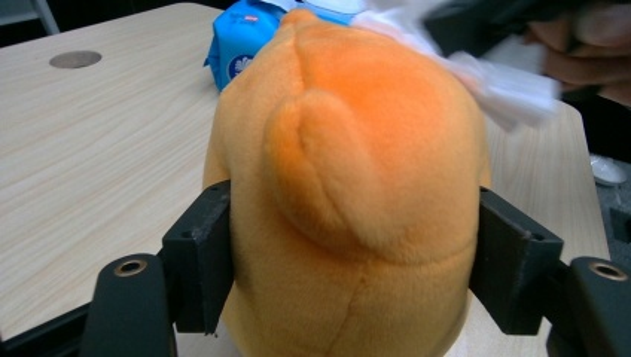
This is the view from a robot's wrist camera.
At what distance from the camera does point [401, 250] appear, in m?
0.07
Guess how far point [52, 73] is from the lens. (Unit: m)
0.33
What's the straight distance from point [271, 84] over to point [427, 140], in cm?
4
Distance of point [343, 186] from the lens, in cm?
6
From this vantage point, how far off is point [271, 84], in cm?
8
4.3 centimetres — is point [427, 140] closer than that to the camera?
Nope.
